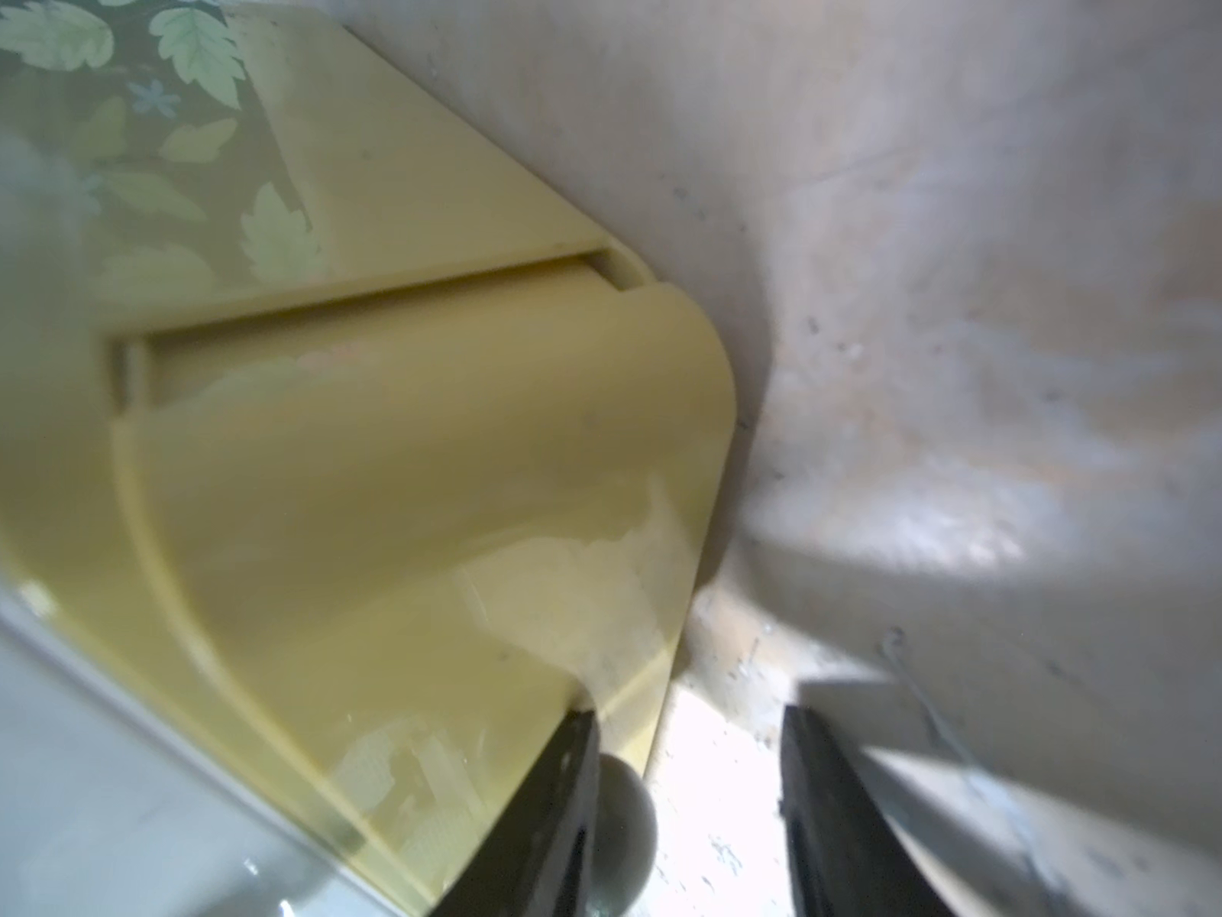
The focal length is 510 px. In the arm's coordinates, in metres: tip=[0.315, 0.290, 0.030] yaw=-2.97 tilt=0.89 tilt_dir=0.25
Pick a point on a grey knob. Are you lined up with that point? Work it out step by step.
Grey knob: pixel (624, 826)
Spot straight below the gripper: (751, 678)
Offset right in the image ≈ -0.002 m
Offset up in the image ≈ -0.016 m
Image right, in the arm's axes = (cos(yaw), sin(yaw)) = (cos(-2.97), sin(-2.97)) = (-0.985, -0.171)
Image up, in the arm's axes = (-sin(yaw), cos(yaw)) = (0.171, -0.985)
Move = offset right × image right + offset up × image up = -0.002 × (-0.985, -0.171) + (-0.016) × (0.171, -0.985) = (-0.001, 0.016) m
New position = tip + move = (0.315, 0.290) + (-0.001, 0.016) = (0.314, 0.306) m
Distance to move = √((-0.001)² + 0.016²) = 0.016 m
Lined up (within 0.02 m)? 0.016 < 0.02, so yes
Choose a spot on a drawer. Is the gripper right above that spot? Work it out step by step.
Drawer: pixel (394, 477)
Spot straight below the gripper: (751, 678)
Offset right in the image ≈ -0.006 m
Offset up in the image ≈ 0.064 m
Image right, in the arm's axes = (cos(yaw), sin(yaw)) = (cos(-2.97), sin(-2.97)) = (-0.985, -0.171)
Image up, in the arm's axes = (-sin(yaw), cos(yaw)) = (0.171, -0.985)
Move = offset right × image right + offset up × image up = -0.006 × (-0.985, -0.171) + 0.064 × (0.171, -0.985) = (0.017, -0.062) m
New position = tip + move = (0.315, 0.290) + (0.017, -0.062) = (0.332, 0.228) m
Distance to move = √(0.017² + (-0.062)²) = 0.064 m
Lined up (within 0.02 m)? 0.064 ≥ 0.02, so no
